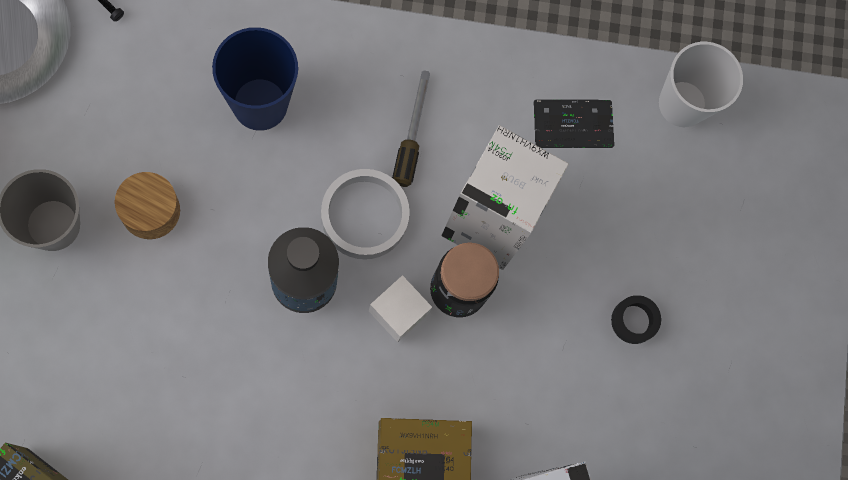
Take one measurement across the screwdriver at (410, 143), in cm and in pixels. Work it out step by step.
Actual size ≈ 13.1 cm
Edge pixels: (401, 186), (426, 71)
Apparent size = √((426 - 401)² + (186 - 71)²) = 118 px
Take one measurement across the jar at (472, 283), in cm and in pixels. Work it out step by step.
Actual size ≈ 5.8 cm
Edge pixels: (438, 267), (492, 293)
Apparent size = √((492 - 438)² + (293 - 267)²) = 60 px
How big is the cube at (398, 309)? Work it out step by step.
Actual size ≈ 4.8 cm
Edge pixels: (382, 324), (417, 292)
Apparent size = √((417 - 382)² + (324 - 292)²) = 47 px
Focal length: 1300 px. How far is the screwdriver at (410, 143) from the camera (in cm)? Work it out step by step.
Depth = focal length × actual size / apparent size = 1300 × 13.1 / 118 = 144.3 cm
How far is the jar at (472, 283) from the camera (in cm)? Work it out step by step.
Depth = focal length × actual size / apparent size = 1300 × 5.8 / 60 = 125.7 cm
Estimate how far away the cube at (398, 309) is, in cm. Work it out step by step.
Depth = focal length × actual size / apparent size = 1300 × 4.8 / 47 = 132.8 cm
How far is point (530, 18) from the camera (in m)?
2.171
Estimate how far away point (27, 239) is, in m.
1.300
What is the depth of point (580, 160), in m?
1.396
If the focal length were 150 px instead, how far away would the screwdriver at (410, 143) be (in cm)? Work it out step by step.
Depth = focal length × actual size / apparent size = 150 × 13.1 / 118 = 16.7 cm
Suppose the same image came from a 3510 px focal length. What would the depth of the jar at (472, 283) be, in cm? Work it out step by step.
Depth = focal length × actual size / apparent size = 3510 × 5.8 / 60 = 339.3 cm
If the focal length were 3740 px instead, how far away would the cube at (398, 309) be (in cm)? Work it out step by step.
Depth = focal length × actual size / apparent size = 3740 × 4.8 / 47 = 382.0 cm
